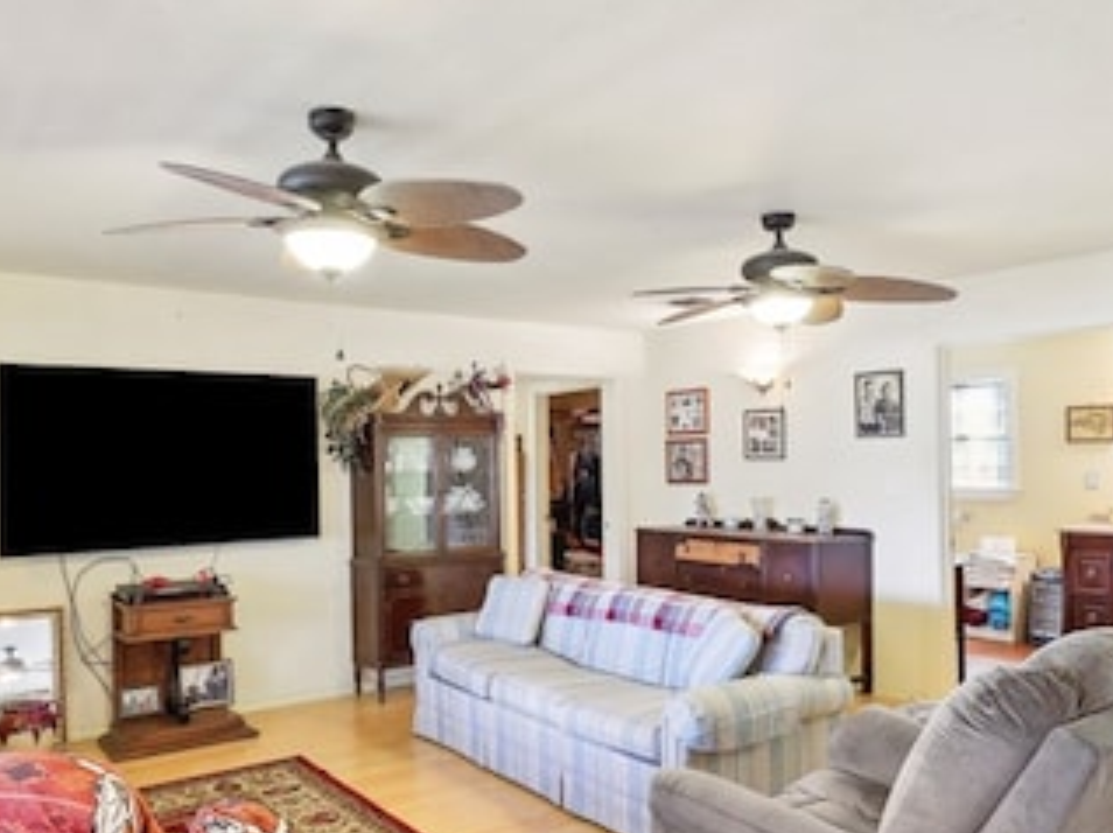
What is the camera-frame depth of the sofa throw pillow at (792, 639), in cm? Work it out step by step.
Edge pixels: (761, 654), (838, 654)
Physical size across the line of sight ≈ 29.9 cm
Size in pixels = 838 - 761 = 77 px
Focal length ≈ 940 px
Depth = focal length × physical size / size in pixels = 940 × 29.9 / 77 = 365.0 cm
